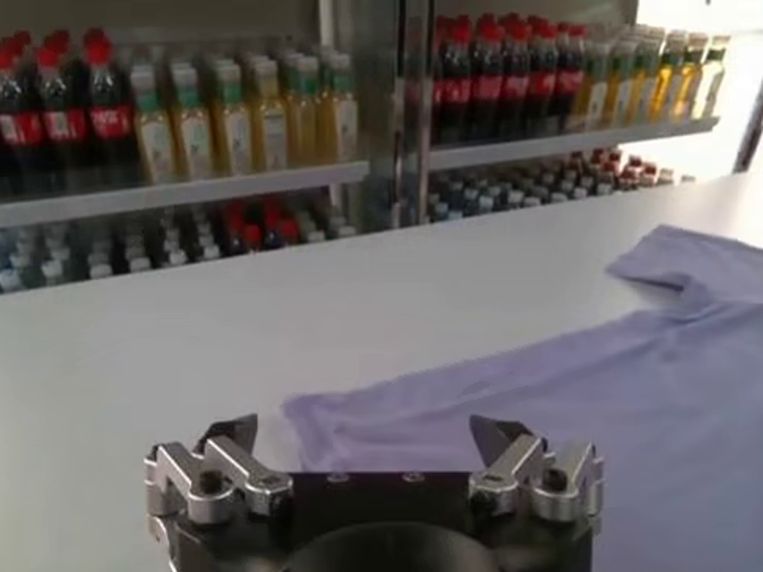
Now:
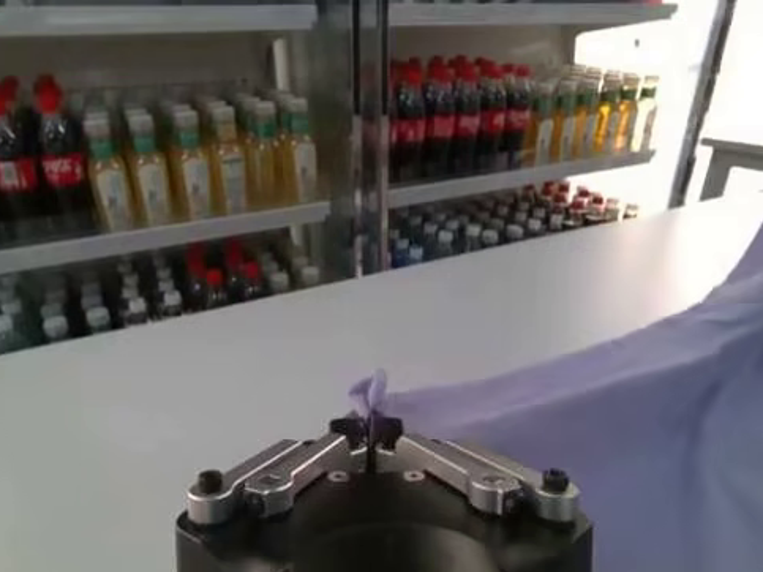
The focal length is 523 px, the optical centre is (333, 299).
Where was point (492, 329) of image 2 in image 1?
[519, 283]
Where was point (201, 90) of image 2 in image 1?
[245, 46]
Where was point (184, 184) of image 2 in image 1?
[225, 138]
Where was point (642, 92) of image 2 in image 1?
[708, 54]
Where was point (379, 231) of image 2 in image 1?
[418, 195]
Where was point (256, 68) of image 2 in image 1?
[301, 24]
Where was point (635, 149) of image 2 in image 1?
[696, 116]
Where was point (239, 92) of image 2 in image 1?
[283, 48]
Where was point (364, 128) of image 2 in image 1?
[407, 88]
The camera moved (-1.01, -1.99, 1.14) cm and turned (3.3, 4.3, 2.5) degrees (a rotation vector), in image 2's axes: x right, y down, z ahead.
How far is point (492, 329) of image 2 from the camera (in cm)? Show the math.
Same point in image 1: (519, 283)
Lens distortion: small
With the camera's turn undone = (519, 283) rotated by (-3.3, -4.3, -2.5) degrees = (476, 306)
Shift in y = 306 - 329 = -23 px
Pixels from centre = 306 - 299 = 7 px
Depth = (focal length * move down - pixels from centre * move ahead) / shift = (523 * (-1.99) - 7 * 1.14) / (-23) = (-1040.77 - 7.98) / (-23) = -1048.75 / (-23) = 45.6 cm
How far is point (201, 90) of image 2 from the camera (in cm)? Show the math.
Same point in image 1: (245, 46)
Lens distortion: small
With the camera's turn undone = (245, 46) rotated by (-3.3, -4.3, -2.5) degrees = (197, 83)
Shift in y = 83 - 90 = -7 px, too small to triangulate
Depth ~ 110.1 cm
